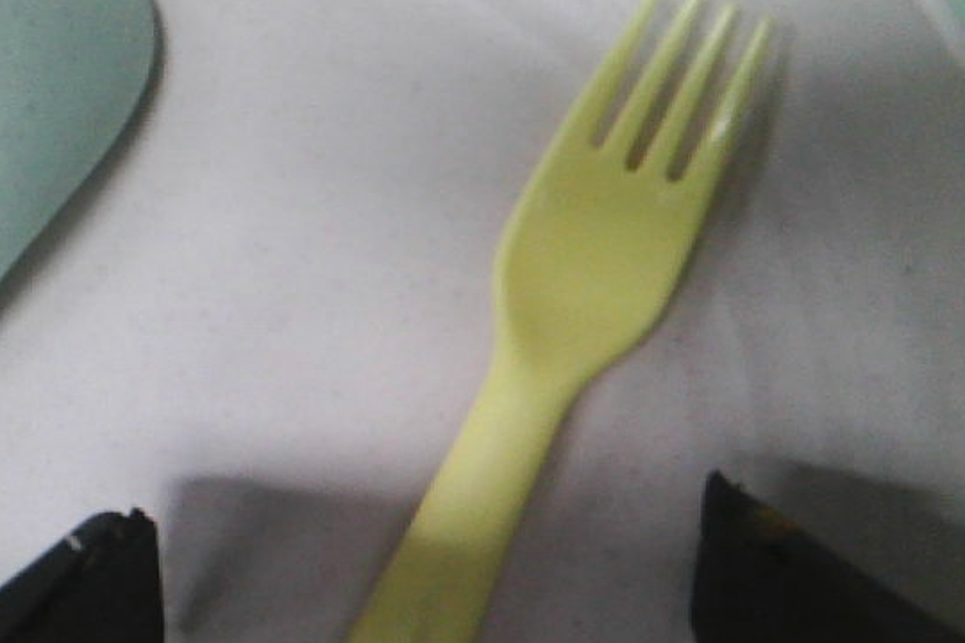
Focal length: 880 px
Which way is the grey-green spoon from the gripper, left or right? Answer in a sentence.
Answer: It's left for the grey-green spoon.
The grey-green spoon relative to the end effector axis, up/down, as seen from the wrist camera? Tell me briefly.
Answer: 5.8 cm up relative to the gripper axis.
